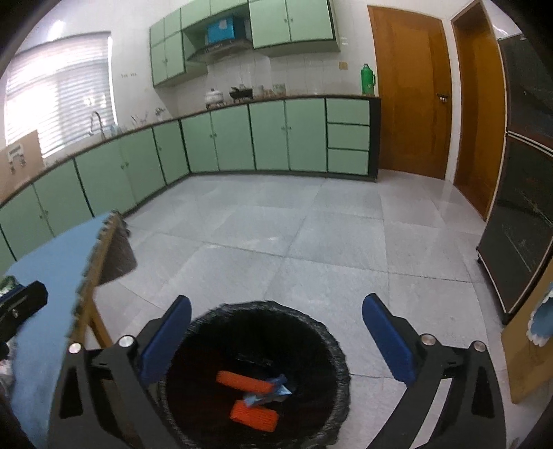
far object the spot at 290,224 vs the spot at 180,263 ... the spot at 290,224
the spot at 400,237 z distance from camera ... 107.3 cm
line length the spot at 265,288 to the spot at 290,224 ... 51.9 cm
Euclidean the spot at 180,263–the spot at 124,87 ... 248.0 cm
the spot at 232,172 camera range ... 228.6 cm
